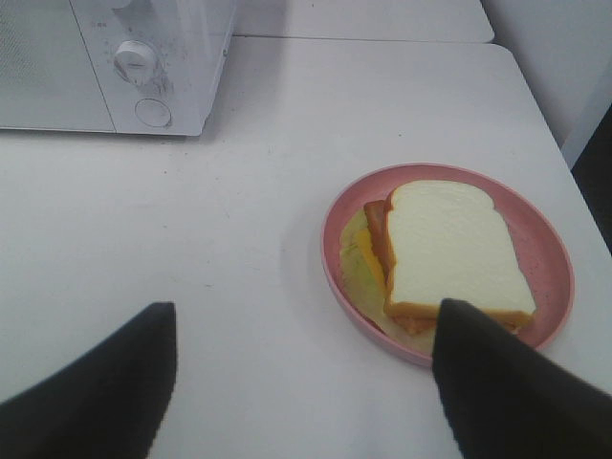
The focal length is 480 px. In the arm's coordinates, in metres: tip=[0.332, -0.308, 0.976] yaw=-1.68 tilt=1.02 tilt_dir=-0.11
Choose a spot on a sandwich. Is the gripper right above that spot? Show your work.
Sandwich: pixel (454, 244)
Spot straight below the gripper: below the picture
Error right in the picture ≈ 0.128 m
Error up in the picture ≈ 0.164 m
Picture right, in the arm's axes = (cos(yaw), sin(yaw)) = (cos(-1.68), sin(-1.68)) = (-0.109, -0.994)
Picture up, in the arm's axes = (-sin(yaw), cos(yaw)) = (0.994, -0.109)
Move = error right · picture right + error up · picture up = 0.128 · (-0.109, -0.994) + 0.164 · (0.994, -0.109) = (0.149, -0.145) m
Target = tip + move = (0.332, -0.308) + (0.149, -0.145) = (0.481, -0.453) m
Length of the move = √(0.149² + (-0.145)²) = 0.208 m
Lined up (within 0.02 m)? 0.208 ≥ 0.02, so no
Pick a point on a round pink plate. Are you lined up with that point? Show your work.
Round pink plate: pixel (544, 225)
Spot straight below the gripper: below the picture
Error right in the picture ≈ 0.219 m
Error up in the picture ≈ 0.197 m
Picture right, in the arm's axes = (cos(yaw), sin(yaw)) = (cos(-1.68), sin(-1.68)) = (-0.109, -0.994)
Picture up, in the arm's axes = (-sin(yaw), cos(yaw)) = (0.994, -0.109)
Move = error right · picture right + error up · picture up = 0.219 · (-0.109, -0.994) + 0.197 · (0.994, -0.109) = (0.172, -0.239) m
Target = tip + move = (0.332, -0.308) + (0.172, -0.239) = (0.504, -0.547) m
Length of the move = √(0.172² + (-0.239)²) = 0.294 m
Lined up (within 0.02 m)? 0.294 ≥ 0.02, so no
